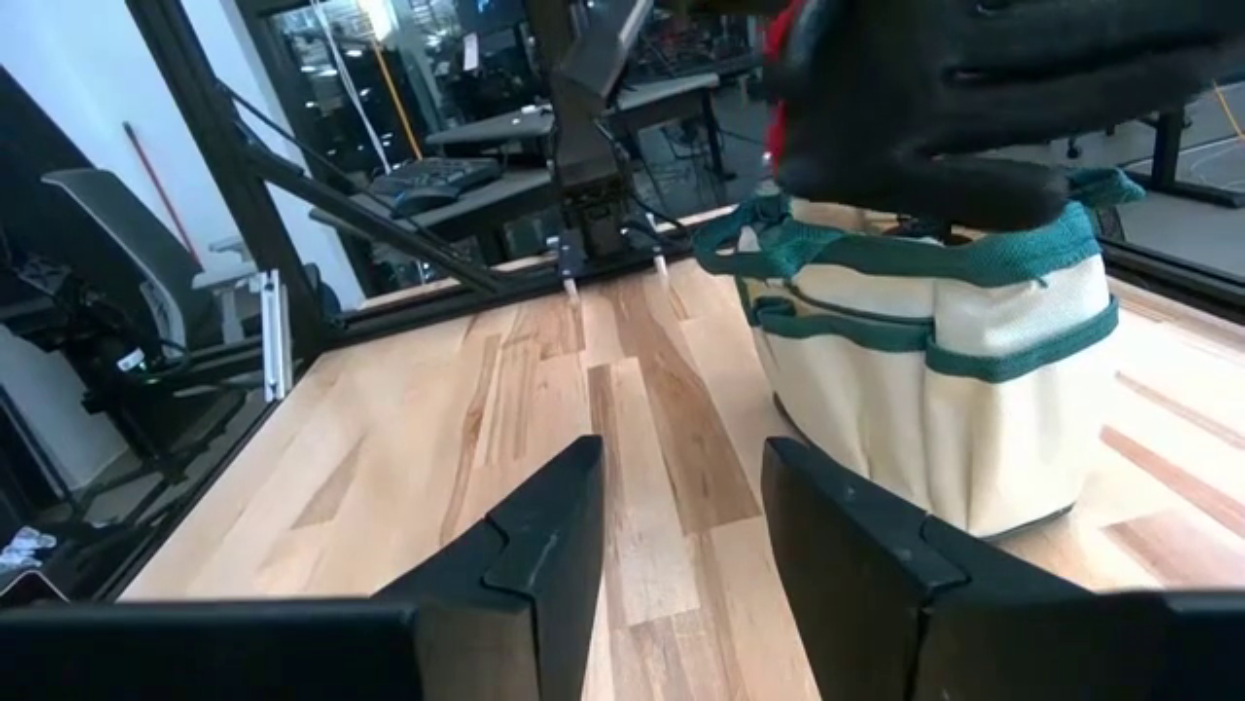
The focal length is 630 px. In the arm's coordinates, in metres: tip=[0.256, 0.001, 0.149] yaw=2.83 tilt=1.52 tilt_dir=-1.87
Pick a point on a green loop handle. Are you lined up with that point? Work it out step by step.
Green loop handle: at (779, 263)
Going straight down, the gripper lands: below the picture
Gap right in the picture ~ 0.042 m
Gap up in the picture ~ 0.140 m
Picture right, in the arm's axes = (cos(yaw), sin(yaw)) = (cos(2.83), sin(2.83)) = (-0.952, 0.307)
Picture up, in the arm's axes = (-sin(yaw), cos(yaw)) = (-0.307, -0.952)
Move = gap right * picture right + gap up * picture up = 0.042 * (-0.952, 0.307) + 0.140 * (-0.307, -0.952) = (-0.083, -0.120) m
Goal = tip + move = (0.256, 0.001) + (-0.083, -0.120) = (0.173, -0.119) m
Length of the move = sqrt((-0.083)**2 + (-0.120)**2) = 0.146 m
Lined up (within 0.02 m)? 0.146 >= 0.02, so no
